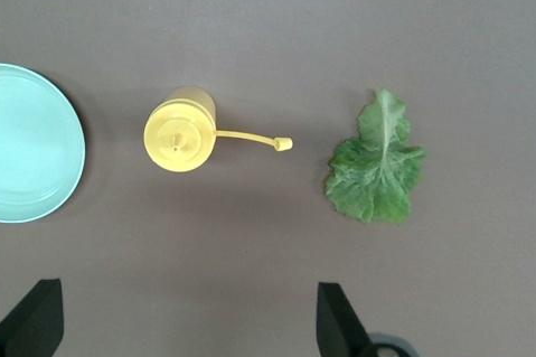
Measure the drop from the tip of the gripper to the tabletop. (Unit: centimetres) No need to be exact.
38 cm
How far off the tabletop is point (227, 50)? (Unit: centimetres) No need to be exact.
0 cm
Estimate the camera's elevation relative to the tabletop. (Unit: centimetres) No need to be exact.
53 cm
